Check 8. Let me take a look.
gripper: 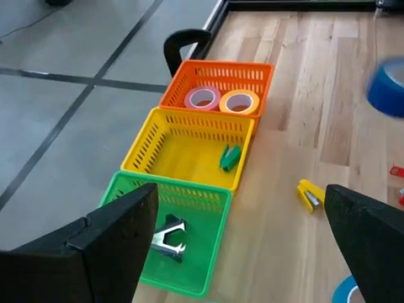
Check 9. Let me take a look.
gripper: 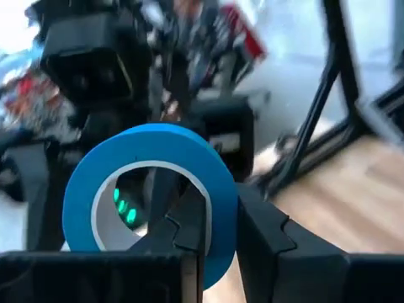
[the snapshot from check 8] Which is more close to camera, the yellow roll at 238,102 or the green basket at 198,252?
Going with the green basket.

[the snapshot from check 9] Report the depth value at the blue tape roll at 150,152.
8.8 cm from the camera.

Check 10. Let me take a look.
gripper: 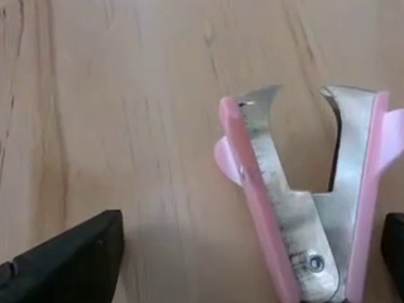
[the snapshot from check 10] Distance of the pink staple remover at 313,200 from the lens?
Maybe 9.5 cm.

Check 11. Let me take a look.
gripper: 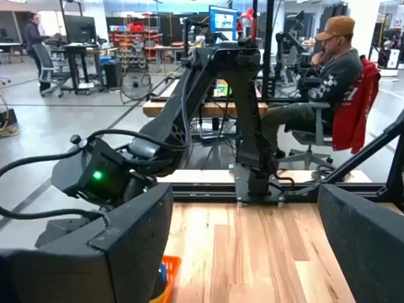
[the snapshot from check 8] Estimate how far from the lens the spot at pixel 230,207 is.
Approximately 35.4 cm.

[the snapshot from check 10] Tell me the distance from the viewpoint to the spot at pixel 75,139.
Looks like 11.9 cm.

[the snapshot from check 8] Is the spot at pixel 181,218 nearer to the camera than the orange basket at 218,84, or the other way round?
The spot at pixel 181,218 is closer to the camera.

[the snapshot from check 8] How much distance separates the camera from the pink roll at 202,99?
The camera is 45.5 cm from the pink roll at 202,99.

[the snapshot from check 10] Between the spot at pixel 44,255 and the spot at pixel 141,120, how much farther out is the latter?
It's 4.3 cm deeper.

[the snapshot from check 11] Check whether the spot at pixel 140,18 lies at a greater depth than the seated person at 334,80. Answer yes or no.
Yes.

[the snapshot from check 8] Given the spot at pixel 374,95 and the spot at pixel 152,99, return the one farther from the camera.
The spot at pixel 152,99 sits farther back.

